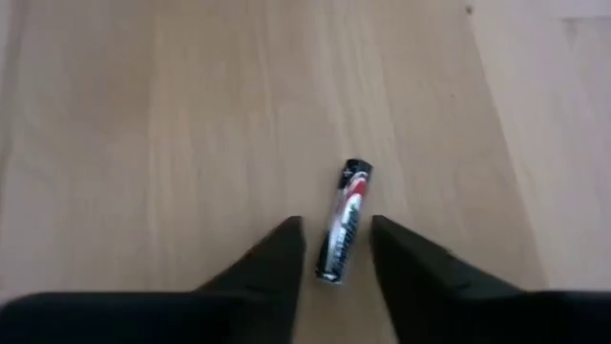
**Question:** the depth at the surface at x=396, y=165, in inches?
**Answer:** 4.3 inches

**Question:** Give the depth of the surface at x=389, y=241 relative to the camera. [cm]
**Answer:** 8.9 centimeters

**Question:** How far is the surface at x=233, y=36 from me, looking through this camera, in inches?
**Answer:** 4.4 inches

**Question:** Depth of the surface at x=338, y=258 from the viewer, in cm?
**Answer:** 9.5 centimeters

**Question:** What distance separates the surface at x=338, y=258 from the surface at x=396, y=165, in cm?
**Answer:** 3.9 centimeters

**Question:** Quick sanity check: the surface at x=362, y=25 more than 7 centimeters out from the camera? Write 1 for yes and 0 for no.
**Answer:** 1

